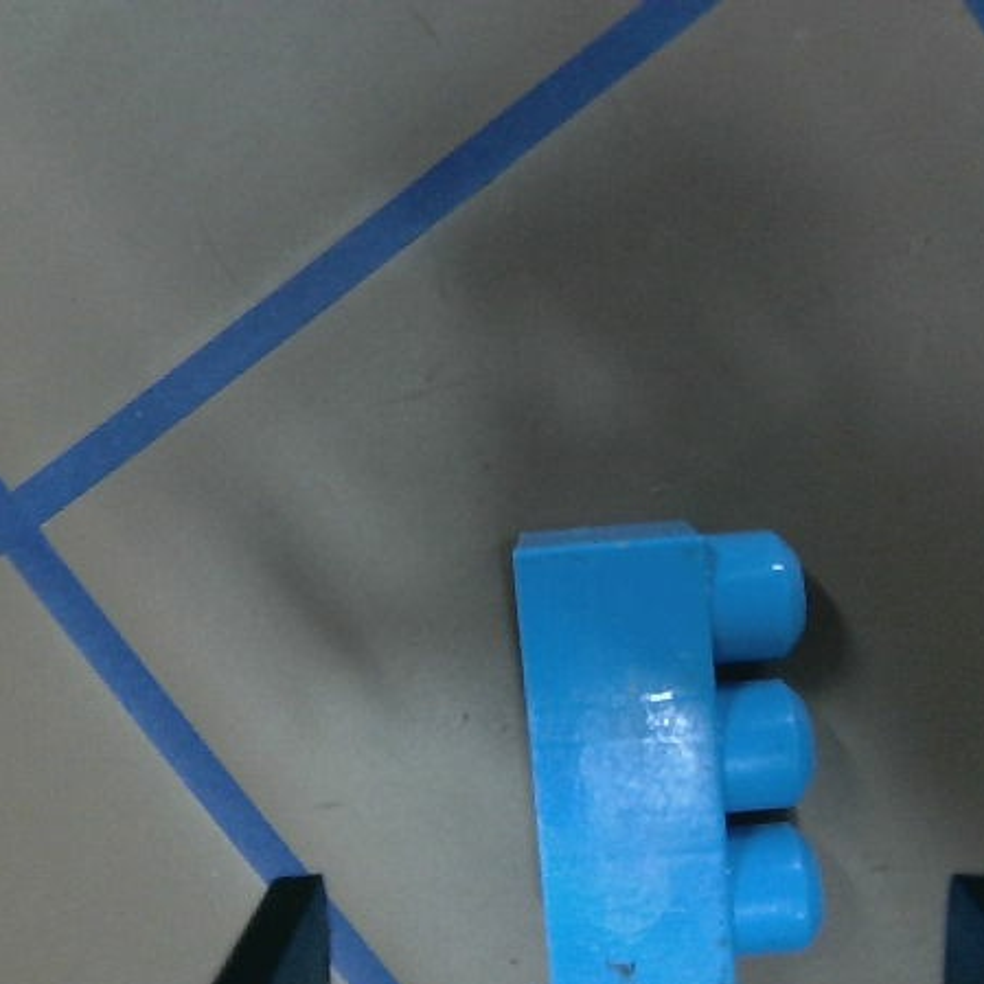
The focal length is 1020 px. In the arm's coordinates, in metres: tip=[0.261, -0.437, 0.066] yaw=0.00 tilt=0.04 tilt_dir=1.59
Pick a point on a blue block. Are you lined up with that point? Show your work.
Blue block: pixel (649, 750)
Spot straight below the gripper: (629, 806)
Gap right in the picture ≈ 0.004 m
Gap up in the picture ≈ 0.011 m
Picture right, in the arm's axes = (cos(yaw), sin(yaw)) = (cos(0.00), sin(0.00)) = (1.000, 0.000)
Picture up, in the arm's axes = (-sin(yaw), cos(yaw)) = (0.000, 1.000)
Move = gap right × picture right + gap up × picture up = 0.004 × (1.000, 0.000) + 0.011 × (0.000, 1.000) = (0.004, 0.011) m
Goal = tip + move = (0.261, -0.437) + (0.004, 0.011) = (0.265, -0.426) m
Length of the move = √(0.004² + 0.011²) = 0.012 m
Lined up (within 0.02 m)? 0.012 < 0.02, so yes
